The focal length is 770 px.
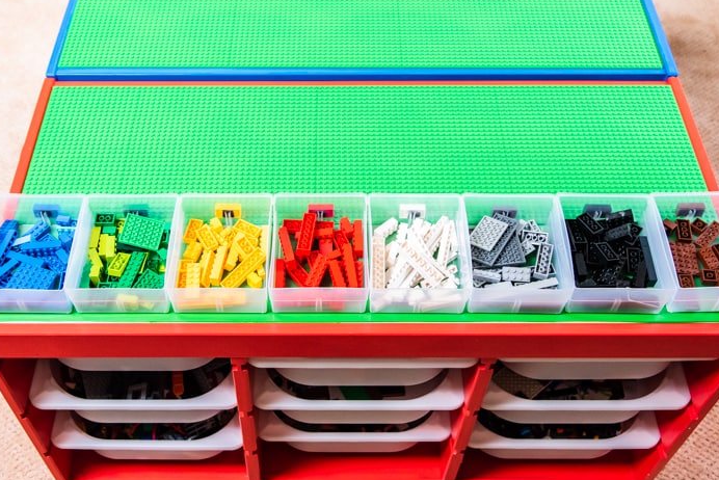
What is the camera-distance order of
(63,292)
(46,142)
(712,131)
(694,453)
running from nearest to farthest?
(63,292) < (46,142) < (694,453) < (712,131)

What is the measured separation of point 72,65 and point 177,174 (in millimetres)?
402

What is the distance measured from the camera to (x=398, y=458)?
1.81 metres

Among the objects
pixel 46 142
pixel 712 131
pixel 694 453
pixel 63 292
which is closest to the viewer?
pixel 63 292

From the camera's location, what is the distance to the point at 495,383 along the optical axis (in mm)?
1598

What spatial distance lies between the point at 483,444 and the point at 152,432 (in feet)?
2.46

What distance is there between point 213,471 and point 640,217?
43.5 inches

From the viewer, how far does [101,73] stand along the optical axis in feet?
5.46

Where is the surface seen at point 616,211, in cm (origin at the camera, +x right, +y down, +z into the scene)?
(50, -6, 148)

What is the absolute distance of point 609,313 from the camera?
135cm

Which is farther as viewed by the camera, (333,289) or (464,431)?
(464,431)

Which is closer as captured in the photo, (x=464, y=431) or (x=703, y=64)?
(x=464, y=431)

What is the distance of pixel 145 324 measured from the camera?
4.29ft

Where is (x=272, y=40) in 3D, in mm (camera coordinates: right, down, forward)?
(-197, -454, 1750)

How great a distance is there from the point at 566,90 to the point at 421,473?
0.93 metres

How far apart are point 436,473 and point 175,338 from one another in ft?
2.59

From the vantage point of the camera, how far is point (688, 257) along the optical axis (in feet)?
4.55

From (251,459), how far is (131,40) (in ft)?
3.18

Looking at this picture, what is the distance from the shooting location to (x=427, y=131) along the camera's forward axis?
5.24ft

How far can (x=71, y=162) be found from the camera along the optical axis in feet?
5.01

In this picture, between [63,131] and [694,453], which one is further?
[694,453]

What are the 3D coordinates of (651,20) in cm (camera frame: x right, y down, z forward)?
(69, -52, 180)

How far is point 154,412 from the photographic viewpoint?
64.0 inches
